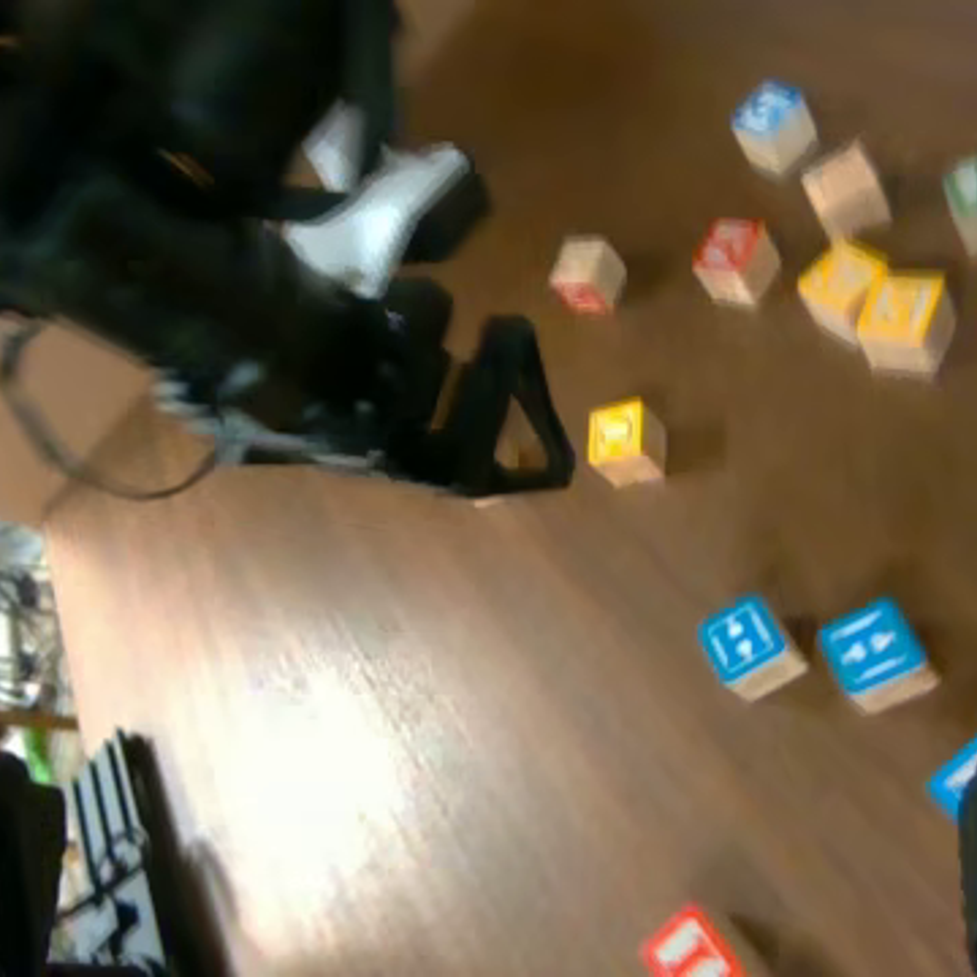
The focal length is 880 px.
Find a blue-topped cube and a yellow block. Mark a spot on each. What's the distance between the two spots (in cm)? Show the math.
Blue-topped cube: pixel (750, 649), depth ≈ 36.8 cm
Yellow block: pixel (905, 297), depth ≈ 39.6 cm
Difference across the image ≈ 17.3 cm
Depth difference = 39.6 − 36.8 = 2.8 cm
Straight-line distance = √(difference across the image² + depth difference²) = √(17.3² + 2.8²) = 17.5 cm
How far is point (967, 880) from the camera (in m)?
0.094
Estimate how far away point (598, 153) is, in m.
0.622
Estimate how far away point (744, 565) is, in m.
0.419
